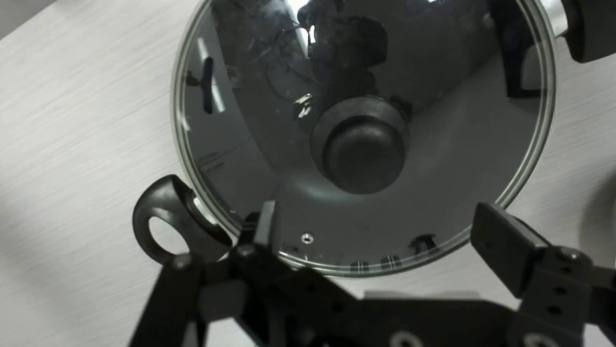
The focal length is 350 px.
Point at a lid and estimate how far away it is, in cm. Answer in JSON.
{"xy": [364, 106], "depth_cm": 21.7}
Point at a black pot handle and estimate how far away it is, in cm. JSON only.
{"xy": [165, 203], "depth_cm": 28.9}
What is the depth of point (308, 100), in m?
0.244
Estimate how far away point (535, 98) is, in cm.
22.4
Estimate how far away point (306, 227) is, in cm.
29.3
